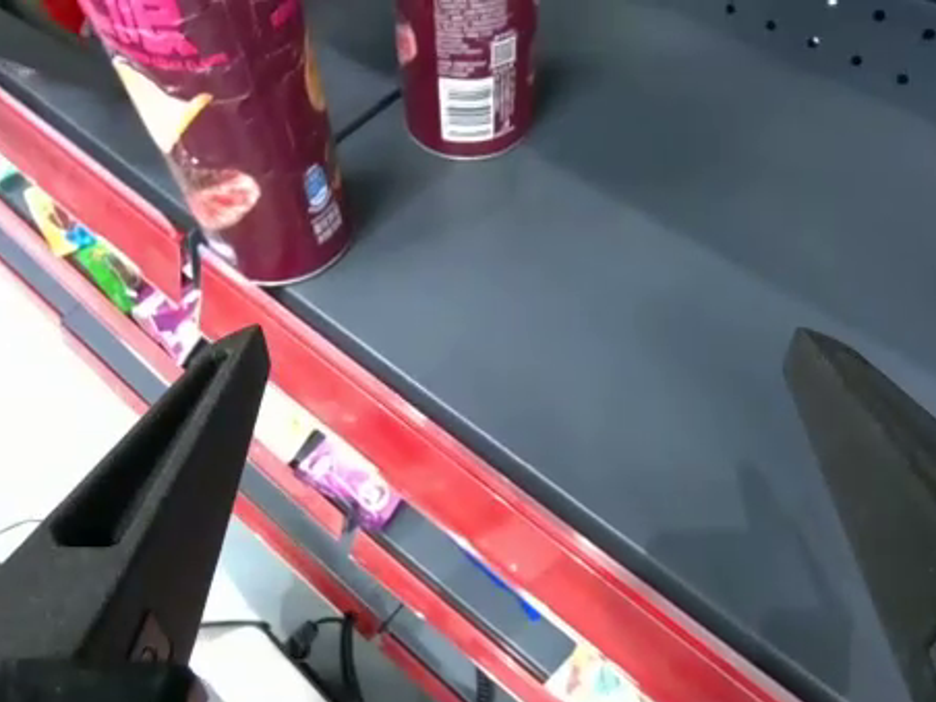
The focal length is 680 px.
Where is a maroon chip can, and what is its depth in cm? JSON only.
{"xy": [214, 63], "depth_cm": 19.4}
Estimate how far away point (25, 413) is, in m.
1.308
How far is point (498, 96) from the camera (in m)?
0.304
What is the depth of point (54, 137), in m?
0.347
